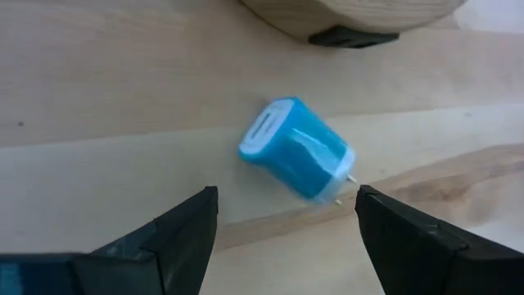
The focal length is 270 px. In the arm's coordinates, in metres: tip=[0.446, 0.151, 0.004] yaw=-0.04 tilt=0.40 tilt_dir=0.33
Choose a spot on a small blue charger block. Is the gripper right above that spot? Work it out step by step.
Small blue charger block: pixel (291, 144)
Where the gripper would land: (275, 186)
Gap right in the picture ≈ -0.005 m (measured in the arm's xy plane; from this camera angle, the point appears right of the landing spot)
Gap up in the picture ≈ 0.024 m
Picture right, in the arm's axes = (cos(yaw), sin(yaw)) = (cos(-0.04), sin(-0.04)) = (0.999, -0.040)
Picture up, in the arm's axes = (-sin(yaw), cos(yaw)) = (0.040, 0.999)
Move = gap right × picture right + gap up × picture up = -0.005 × (0.999, -0.040) + 0.024 × (0.040, 0.999) = (-0.004, 0.024) m
Goal = tip + move = (0.446, 0.151) + (-0.004, 0.024) = (0.442, 0.175) m
Length of the move = √((-0.004)² + 0.024²) = 0.024 m
Lined up (within 0.02 m)? 0.024 ≥ 0.02, so no
